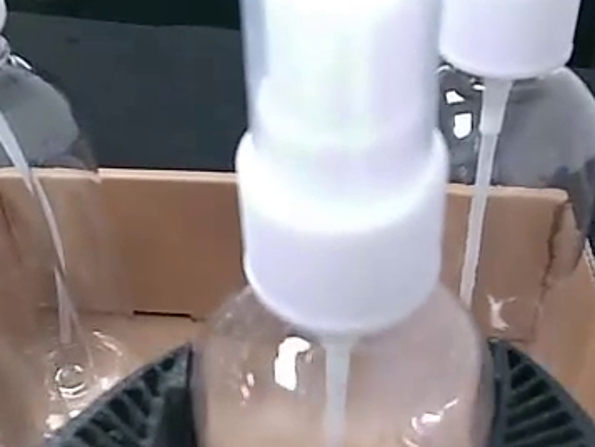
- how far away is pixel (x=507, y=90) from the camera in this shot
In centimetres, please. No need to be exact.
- 13 centimeters
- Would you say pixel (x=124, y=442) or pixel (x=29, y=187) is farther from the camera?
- Pixel (x=29, y=187)
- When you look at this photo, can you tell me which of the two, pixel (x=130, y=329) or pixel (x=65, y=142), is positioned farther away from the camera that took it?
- Pixel (x=130, y=329)
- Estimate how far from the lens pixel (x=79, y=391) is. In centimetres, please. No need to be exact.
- 20 centimeters
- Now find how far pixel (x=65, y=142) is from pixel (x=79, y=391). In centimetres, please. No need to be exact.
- 8 centimeters
